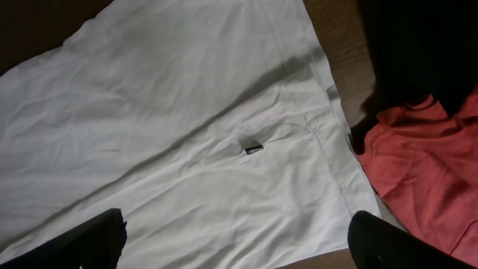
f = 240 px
Question: Which way is the white fabric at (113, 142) from the fingertips, left or right, and how far? Answer in a sentence.
Answer: The left/right gap between the gripper fingers and the white fabric measures 128 mm left.

Question: What distance is the red garment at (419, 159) from the robot's fingertips? Answer in a sentence.
Answer: Measured from the fingertips, the red garment is 203 mm away.

Question: Work out how far the white fabric is from the camera's viewpoint. Answer in a sentence.
Answer: From the viewpoint of this photo, the white fabric is 250 mm away.

